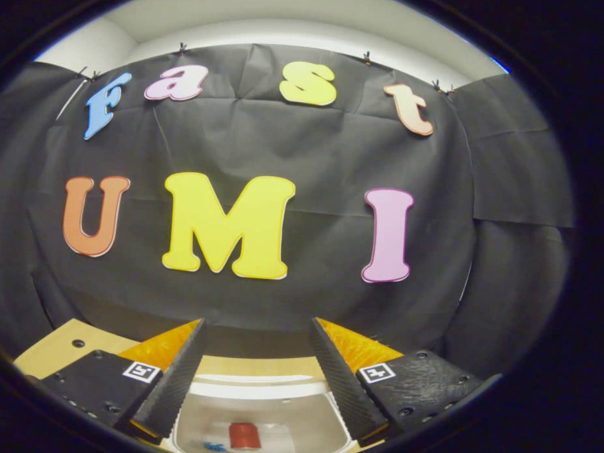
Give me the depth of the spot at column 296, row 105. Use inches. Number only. 21.1
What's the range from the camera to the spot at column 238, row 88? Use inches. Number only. 19.6
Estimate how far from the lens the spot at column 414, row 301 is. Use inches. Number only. 24.5
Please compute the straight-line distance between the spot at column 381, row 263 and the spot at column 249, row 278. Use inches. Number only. 14.7
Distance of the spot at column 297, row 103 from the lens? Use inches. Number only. 21.2
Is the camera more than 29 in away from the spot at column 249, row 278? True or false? false
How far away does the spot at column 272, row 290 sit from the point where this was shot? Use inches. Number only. 21.0
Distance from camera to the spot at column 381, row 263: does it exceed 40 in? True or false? false
